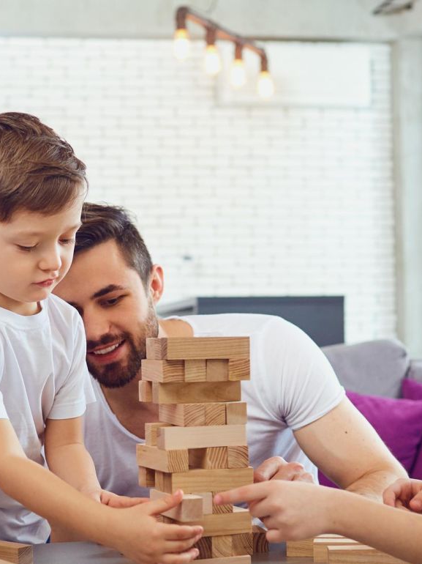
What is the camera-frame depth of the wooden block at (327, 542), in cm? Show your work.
Edge pixels: (315, 562), (354, 540)
Physical span across the line of sight ≈ 6.2 cm
Apparent span = √((354 − 315)² + (562 − 540)²) = 45 px
Focal length ≈ 970 px
Distance = focal length × physical span / apparent span = 970 × 6.2 / 45 = 133.6 cm
